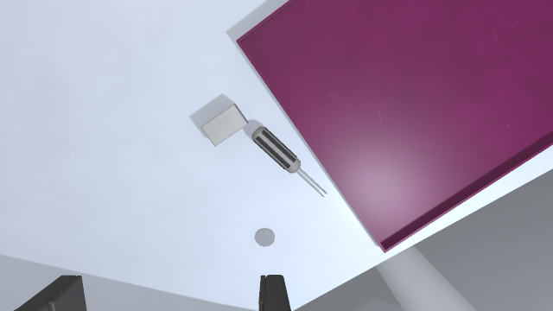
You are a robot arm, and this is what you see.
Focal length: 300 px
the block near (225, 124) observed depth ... 0.322 metres
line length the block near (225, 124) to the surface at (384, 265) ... 0.448 metres
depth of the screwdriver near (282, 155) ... 0.333 metres
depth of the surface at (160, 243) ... 0.369 metres
